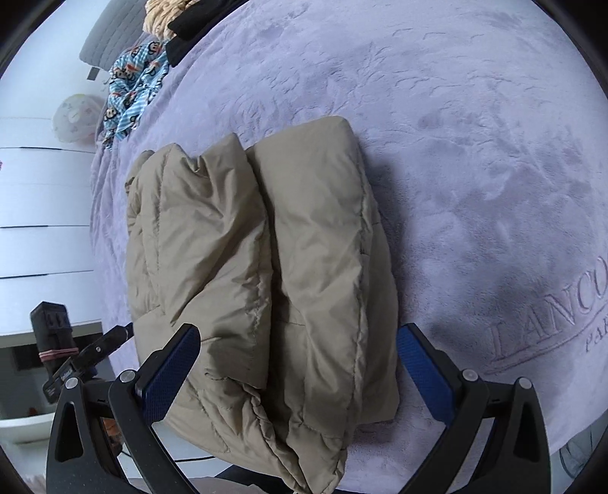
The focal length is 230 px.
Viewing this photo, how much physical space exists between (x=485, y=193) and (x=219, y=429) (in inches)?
9.58

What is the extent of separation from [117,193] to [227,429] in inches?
30.92

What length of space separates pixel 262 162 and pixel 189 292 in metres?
0.09

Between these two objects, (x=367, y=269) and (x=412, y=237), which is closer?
(x=367, y=269)

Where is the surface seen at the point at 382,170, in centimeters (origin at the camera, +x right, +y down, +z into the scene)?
(6.5, -7.0, 16.4)

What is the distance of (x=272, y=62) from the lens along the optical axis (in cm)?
22.4

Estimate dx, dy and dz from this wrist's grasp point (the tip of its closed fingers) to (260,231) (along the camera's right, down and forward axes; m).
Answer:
(-0.023, -0.053, 0.008)

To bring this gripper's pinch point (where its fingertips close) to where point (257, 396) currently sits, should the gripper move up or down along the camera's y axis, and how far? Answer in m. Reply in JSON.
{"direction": "down", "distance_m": 0.041}

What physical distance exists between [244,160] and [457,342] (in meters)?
0.18

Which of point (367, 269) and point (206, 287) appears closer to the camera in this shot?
point (367, 269)

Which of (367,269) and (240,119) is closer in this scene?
(367,269)

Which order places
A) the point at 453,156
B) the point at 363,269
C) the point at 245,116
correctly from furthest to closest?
the point at 245,116 → the point at 453,156 → the point at 363,269

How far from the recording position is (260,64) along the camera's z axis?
0.23 m

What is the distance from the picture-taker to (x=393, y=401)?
0.13 m

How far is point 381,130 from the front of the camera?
16.1cm

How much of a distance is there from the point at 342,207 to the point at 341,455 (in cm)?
13.4

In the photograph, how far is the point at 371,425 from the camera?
149 mm

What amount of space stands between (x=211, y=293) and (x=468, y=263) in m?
0.16

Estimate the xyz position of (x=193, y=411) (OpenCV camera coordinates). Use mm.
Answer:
(-78, 113, 136)

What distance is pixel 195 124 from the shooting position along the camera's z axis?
315 millimetres

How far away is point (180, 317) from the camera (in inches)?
5.40

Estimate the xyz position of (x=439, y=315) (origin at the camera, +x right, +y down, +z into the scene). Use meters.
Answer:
(0.094, 0.037, 0.133)

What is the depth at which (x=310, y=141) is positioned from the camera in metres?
0.12

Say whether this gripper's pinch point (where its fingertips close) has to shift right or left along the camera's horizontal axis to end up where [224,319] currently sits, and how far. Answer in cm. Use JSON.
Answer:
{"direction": "left", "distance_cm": 4.2}

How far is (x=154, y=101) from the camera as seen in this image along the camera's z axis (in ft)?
1.36

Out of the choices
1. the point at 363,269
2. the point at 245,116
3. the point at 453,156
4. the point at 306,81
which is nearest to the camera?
the point at 363,269

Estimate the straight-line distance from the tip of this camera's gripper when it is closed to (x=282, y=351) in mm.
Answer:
21
